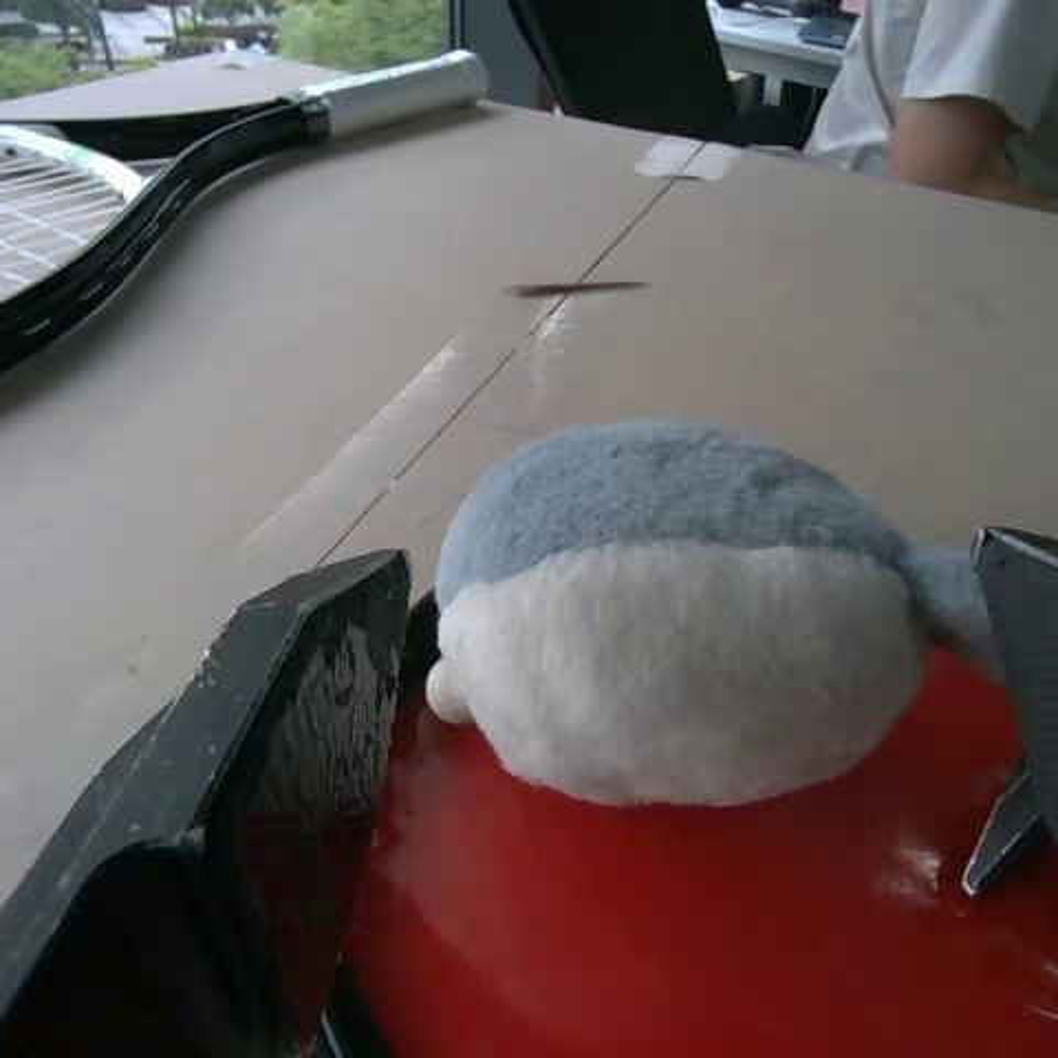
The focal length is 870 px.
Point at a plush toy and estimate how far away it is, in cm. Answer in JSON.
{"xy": [684, 622], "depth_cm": 11.6}
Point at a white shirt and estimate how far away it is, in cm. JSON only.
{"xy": [1030, 56], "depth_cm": 74.9}
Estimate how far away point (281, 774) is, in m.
0.065
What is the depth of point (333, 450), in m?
0.260
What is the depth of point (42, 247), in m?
0.332
